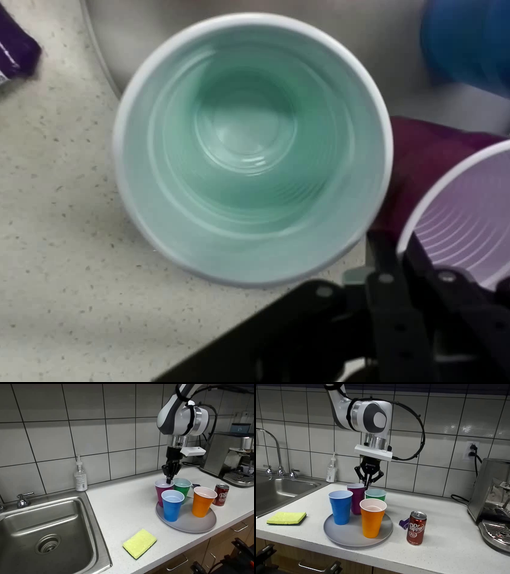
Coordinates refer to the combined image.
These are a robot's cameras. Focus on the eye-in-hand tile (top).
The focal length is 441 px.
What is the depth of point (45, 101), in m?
0.24
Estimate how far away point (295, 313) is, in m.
0.11
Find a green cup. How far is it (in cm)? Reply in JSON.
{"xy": [250, 121], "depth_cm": 25.7}
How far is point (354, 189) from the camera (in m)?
0.17
